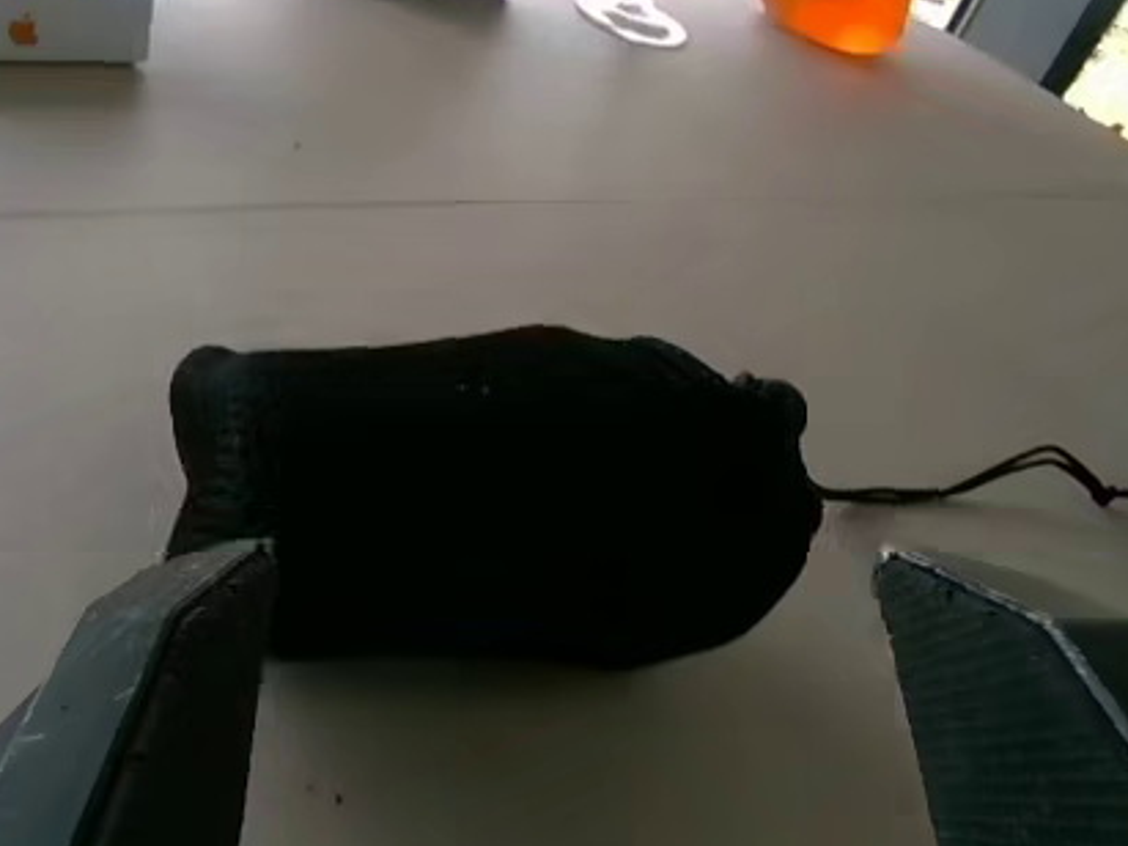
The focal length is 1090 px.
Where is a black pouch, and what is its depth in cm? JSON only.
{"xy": [539, 493], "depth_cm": 21.4}
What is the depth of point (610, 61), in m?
0.578
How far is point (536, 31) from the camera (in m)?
0.584
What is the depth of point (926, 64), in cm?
76.5
